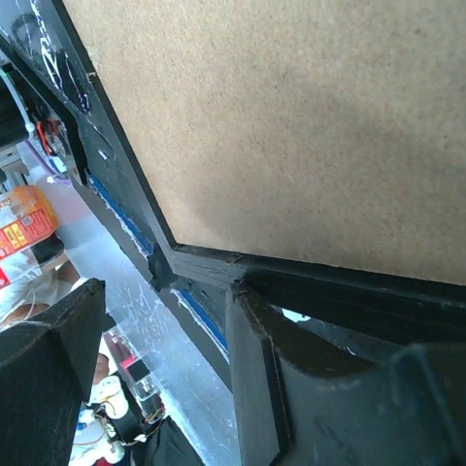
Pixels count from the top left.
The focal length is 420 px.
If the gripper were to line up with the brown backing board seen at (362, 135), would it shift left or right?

right

